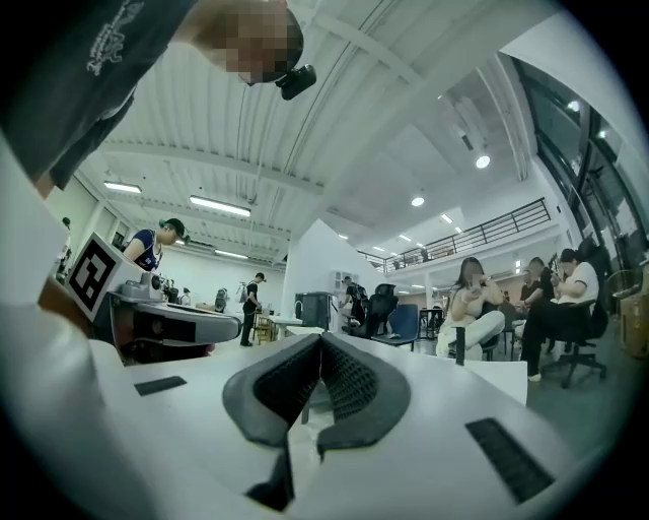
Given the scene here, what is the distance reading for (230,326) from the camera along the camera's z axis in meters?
0.132

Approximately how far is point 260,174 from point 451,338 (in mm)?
2668

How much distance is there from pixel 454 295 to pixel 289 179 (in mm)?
2430

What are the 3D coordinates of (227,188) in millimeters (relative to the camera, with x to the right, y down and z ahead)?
(-1714, -1163, 2313)

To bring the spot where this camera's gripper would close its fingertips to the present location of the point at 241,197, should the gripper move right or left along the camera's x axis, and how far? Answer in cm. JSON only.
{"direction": "left", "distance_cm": 155.1}

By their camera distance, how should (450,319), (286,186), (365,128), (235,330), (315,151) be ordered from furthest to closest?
1. (286,186)
2. (315,151)
3. (365,128)
4. (450,319)
5. (235,330)

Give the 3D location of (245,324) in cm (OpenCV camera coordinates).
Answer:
(-174.4, 153.3, 299.0)

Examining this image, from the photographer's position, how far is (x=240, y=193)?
8.102 ft

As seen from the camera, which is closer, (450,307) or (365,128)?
(450,307)

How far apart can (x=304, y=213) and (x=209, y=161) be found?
6.159 feet

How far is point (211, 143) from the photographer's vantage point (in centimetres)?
146.9

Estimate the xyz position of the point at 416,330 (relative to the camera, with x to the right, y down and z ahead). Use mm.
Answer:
(966, 807, 1398)

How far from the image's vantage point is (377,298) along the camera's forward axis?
1.785 meters

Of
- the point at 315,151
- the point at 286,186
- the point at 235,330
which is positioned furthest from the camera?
the point at 286,186

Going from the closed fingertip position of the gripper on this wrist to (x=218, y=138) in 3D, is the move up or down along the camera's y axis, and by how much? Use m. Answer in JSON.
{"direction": "up", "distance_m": 1.512}

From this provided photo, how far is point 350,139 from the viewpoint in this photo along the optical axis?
1.537m

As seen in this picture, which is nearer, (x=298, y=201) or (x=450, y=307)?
(x=450, y=307)

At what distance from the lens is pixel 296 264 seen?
11.368 ft

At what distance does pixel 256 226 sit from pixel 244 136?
2256 mm

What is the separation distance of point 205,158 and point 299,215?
1967mm

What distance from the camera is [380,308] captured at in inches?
70.86

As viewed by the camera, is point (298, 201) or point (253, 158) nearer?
point (253, 158)

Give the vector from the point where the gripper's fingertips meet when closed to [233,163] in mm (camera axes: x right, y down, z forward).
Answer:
(-1258, -1319, 1648)

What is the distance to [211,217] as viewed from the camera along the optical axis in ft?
9.820

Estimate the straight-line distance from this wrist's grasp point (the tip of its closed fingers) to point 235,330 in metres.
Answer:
0.095

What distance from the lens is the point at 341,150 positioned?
5.573ft

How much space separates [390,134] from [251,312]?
385.3 centimetres
